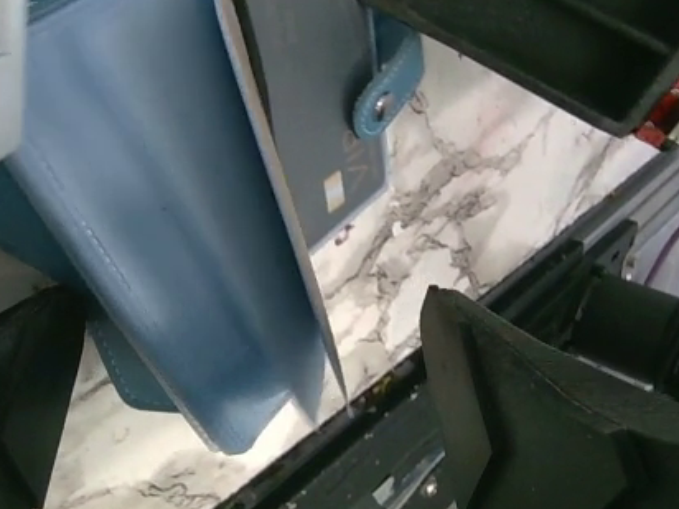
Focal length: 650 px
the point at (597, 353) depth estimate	45.4 cm.
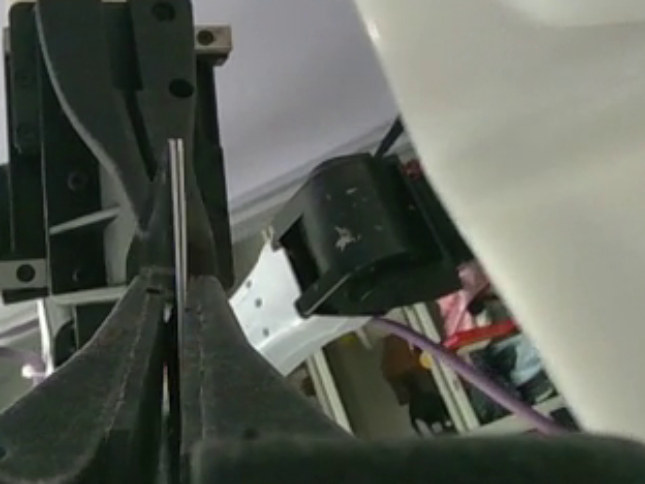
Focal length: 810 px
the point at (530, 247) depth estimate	20.0 cm.
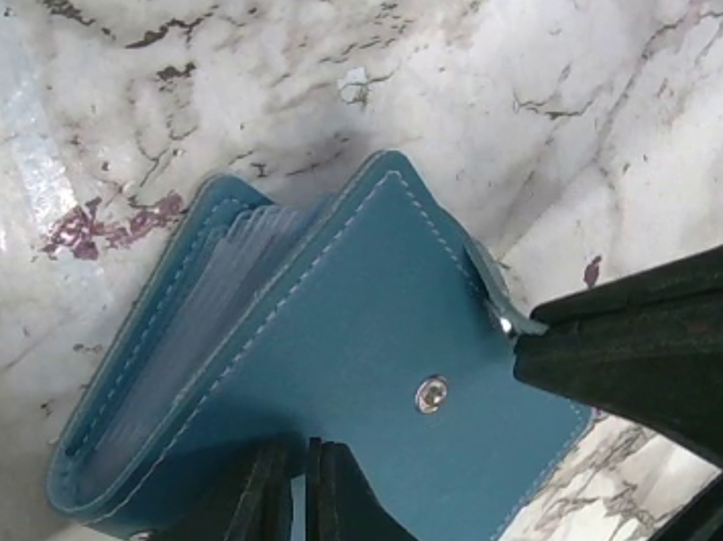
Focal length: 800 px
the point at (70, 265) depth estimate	13.1 cm.
